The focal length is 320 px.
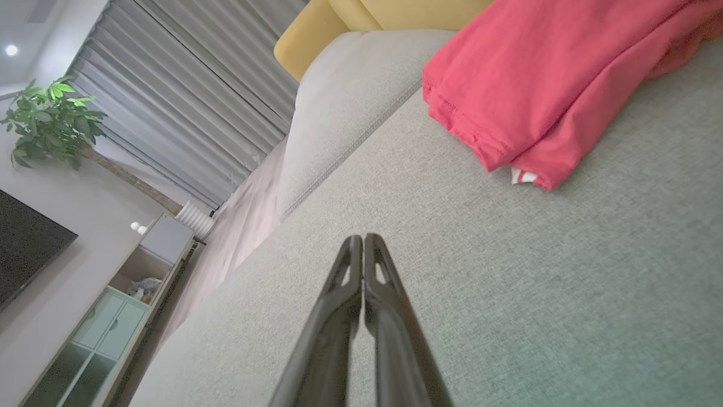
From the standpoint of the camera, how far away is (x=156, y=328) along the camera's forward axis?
241.9 centimetres

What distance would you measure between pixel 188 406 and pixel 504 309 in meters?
0.34

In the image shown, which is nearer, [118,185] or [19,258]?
[19,258]

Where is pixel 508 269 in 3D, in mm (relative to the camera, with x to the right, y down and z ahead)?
(76, 34, 163)

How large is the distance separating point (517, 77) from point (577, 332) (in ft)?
0.49

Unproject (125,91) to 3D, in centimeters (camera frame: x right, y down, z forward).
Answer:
(-253.2, -120.4, 338.7)

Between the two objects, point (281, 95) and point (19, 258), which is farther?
point (281, 95)

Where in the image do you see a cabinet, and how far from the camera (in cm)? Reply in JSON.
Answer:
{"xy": [116, 322], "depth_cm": 196.2}

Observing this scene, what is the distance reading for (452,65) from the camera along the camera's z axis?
26.2 centimetres

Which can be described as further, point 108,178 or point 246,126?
point 246,126

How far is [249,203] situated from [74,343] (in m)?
1.52

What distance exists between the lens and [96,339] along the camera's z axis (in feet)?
5.94

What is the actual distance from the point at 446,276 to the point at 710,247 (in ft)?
0.37

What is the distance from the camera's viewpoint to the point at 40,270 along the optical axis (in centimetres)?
203.9

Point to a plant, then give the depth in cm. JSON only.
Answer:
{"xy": [51, 121], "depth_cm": 258.6}

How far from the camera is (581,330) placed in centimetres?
12.7

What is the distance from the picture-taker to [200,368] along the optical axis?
345mm

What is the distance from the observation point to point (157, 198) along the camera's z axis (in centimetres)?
322.0

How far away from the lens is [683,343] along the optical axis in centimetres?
10.4
